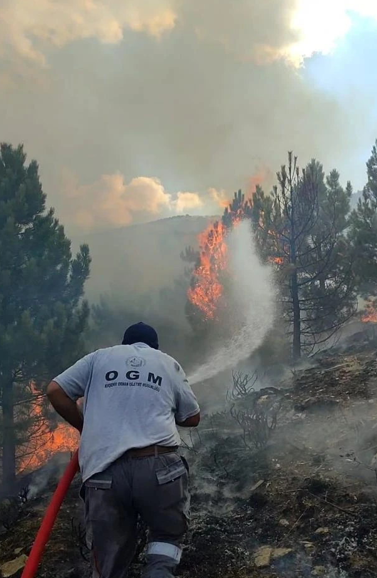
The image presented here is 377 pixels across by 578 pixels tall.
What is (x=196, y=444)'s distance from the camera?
6261 millimetres

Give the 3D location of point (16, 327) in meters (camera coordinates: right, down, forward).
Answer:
(-4.27, 0.95, 10.45)

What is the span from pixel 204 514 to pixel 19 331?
7.81 meters

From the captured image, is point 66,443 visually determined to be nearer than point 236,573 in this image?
No

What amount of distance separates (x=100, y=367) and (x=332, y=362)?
27.5 feet

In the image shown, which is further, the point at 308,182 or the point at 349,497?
the point at 308,182

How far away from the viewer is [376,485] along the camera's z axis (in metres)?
3.60

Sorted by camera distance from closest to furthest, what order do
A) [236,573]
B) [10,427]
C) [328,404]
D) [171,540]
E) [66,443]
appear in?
[171,540], [236,573], [328,404], [10,427], [66,443]

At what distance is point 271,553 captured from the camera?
3.03 meters

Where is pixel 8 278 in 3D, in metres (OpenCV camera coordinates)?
(-4.49, -0.25, 10.49)

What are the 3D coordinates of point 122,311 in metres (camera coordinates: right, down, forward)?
(-4.48, 1.54, 28.62)

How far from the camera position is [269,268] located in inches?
625

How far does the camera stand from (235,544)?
3266 millimetres

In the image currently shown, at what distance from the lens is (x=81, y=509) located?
171 inches

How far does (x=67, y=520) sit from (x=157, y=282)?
3860 cm

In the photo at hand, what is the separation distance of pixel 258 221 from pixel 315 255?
2.69 meters

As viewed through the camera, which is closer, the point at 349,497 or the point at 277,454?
the point at 349,497

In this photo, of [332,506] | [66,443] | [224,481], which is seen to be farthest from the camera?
[66,443]

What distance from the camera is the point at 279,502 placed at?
12.3 ft

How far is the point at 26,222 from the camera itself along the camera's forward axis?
11.4 meters

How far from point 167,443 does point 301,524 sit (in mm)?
1702

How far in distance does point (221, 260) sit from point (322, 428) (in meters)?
18.0

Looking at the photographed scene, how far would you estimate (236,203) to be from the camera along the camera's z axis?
80.5ft
